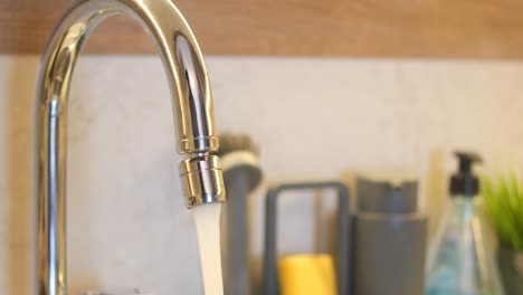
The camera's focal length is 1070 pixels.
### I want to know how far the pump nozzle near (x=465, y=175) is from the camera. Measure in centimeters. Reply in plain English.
In this image, the depth of the pump nozzle near (x=465, y=175) is roughly 125.0 cm.

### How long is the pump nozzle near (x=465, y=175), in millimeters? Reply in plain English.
The actual length of the pump nozzle near (x=465, y=175) is close to 50 mm.

